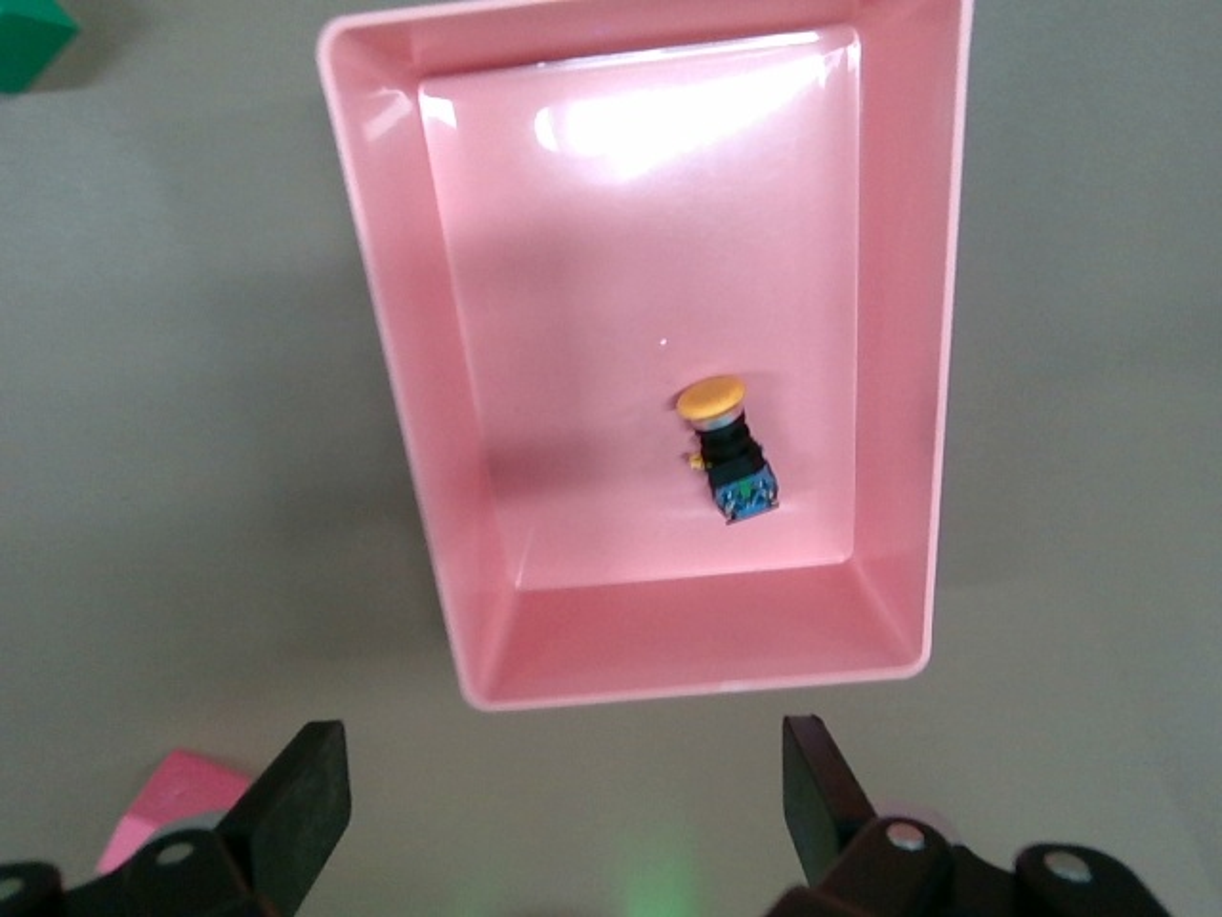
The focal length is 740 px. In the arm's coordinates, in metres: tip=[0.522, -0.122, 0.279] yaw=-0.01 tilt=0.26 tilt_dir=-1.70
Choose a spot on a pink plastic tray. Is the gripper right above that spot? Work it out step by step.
Pink plastic tray: at (621, 201)
Going straight down, the gripper lands at: (607, 384)
Offset right in the picture: about 0.008 m
Offset up in the picture: about 0.100 m
Picture right, in the arm's axes = (cos(yaw), sin(yaw)) = (cos(-0.01), sin(-0.01)) = (1.000, -0.010)
Picture up, in the arm's axes = (-sin(yaw), cos(yaw)) = (0.010, 1.000)
Move = offset right * picture right + offset up * picture up = 0.008 * (1.000, -0.010) + 0.100 * (0.010, 1.000) = (0.009, 0.100) m
New position = tip + move = (0.522, -0.122) + (0.009, 0.100) = (0.531, -0.022) m
Distance to move = sqrt(0.009^2 + 0.100^2) = 0.100 m
Lined up (within 0.02 m)? 0.100 >= 0.02, so no
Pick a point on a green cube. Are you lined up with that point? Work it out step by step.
Green cube: at (31, 42)
Going straight down, the gripper lands at: (607, 384)
Offset right in the picture: about -0.267 m
Offset up in the picture: about 0.173 m
Picture right, in the arm's axes = (cos(yaw), sin(yaw)) = (cos(-0.01), sin(-0.01)) = (1.000, -0.010)
Picture up, in the arm's axes = (-sin(yaw), cos(yaw)) = (0.010, 1.000)
Move = offset right * picture right + offset up * picture up = -0.267 * (1.000, -0.010) + 0.173 * (0.010, 1.000) = (-0.265, 0.176) m
New position = tip + move = (0.522, -0.122) + (-0.265, 0.176) = (0.257, 0.054) m
Distance to move = sqrt((-0.265)^2 + 0.176^2) = 0.318 m
Lined up (within 0.02 m)? 0.318 >= 0.02, so no
